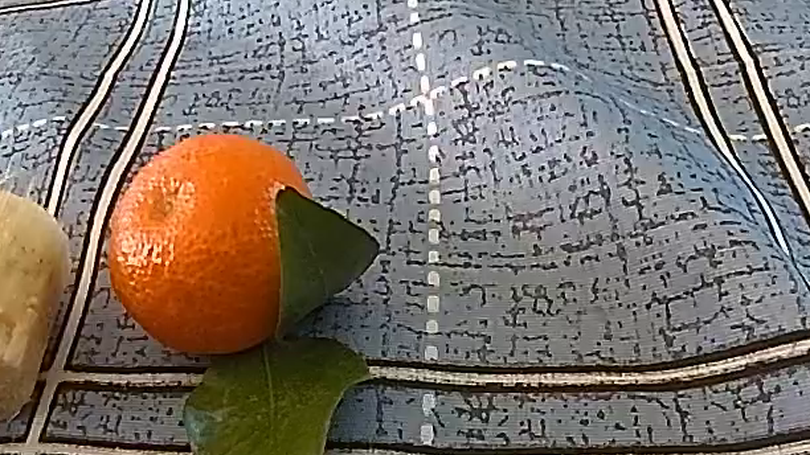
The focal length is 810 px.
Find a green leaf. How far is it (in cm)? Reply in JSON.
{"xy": [327, 253], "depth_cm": 12.0}
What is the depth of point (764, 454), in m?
0.120
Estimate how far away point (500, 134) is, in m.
0.158
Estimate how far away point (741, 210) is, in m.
0.138
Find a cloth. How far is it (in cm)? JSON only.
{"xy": [790, 258], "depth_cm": 13.3}
